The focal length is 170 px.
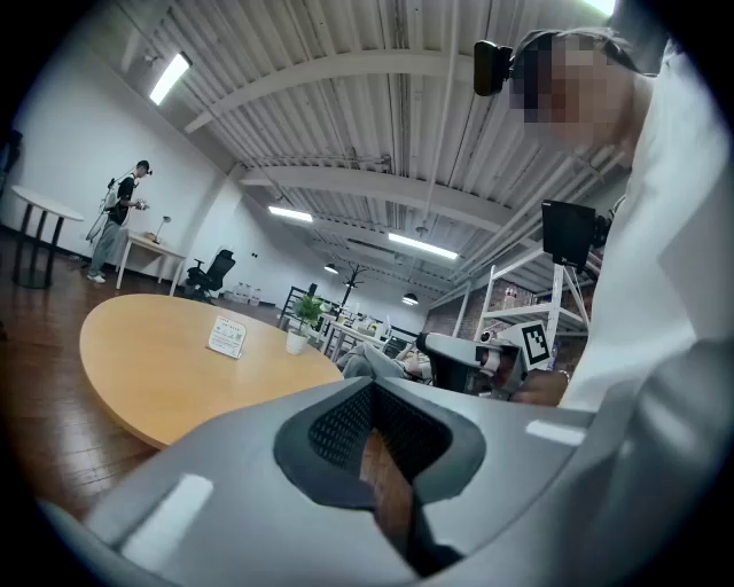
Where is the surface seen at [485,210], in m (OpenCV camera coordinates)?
(1.566, -1.151, 1.988)

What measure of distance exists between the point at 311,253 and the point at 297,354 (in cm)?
583.3

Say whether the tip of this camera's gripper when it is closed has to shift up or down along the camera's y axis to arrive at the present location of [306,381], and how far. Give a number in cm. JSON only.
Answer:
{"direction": "down", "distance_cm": 26.3}

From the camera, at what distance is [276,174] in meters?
2.723

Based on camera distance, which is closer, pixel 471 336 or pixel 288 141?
pixel 288 141

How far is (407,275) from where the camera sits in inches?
191.24

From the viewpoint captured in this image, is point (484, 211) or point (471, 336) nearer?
point (484, 211)

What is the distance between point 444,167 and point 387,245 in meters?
2.498

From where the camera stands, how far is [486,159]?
4.822 feet

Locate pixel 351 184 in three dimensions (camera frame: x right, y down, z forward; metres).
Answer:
(-0.302, -1.686, 2.375)

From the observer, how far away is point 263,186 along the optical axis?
3.673 meters

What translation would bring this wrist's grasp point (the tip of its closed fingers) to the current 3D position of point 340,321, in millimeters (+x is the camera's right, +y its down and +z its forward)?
(-477, 360, 2440)

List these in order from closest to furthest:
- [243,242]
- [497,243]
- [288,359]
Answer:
1. [288,359]
2. [497,243]
3. [243,242]

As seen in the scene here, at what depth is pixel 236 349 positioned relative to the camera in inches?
19.71

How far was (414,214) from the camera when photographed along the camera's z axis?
3069 millimetres

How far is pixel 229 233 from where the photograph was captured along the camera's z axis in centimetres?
346.1

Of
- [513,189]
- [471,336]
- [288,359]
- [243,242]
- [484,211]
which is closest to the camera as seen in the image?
[288,359]

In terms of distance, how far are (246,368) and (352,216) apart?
4.091 metres

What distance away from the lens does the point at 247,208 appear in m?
3.658

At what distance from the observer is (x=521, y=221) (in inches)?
72.31

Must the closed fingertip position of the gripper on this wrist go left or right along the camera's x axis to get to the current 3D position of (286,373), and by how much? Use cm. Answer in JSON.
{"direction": "left", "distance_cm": 31.8}

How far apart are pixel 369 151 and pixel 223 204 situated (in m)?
3.312

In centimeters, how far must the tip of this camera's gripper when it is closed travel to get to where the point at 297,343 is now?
75.8

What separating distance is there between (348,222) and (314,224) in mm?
1012

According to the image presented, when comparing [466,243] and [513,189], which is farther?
[466,243]

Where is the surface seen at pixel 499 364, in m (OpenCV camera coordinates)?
(0.170, 0.093, 0.191)

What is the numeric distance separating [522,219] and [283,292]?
6653 millimetres
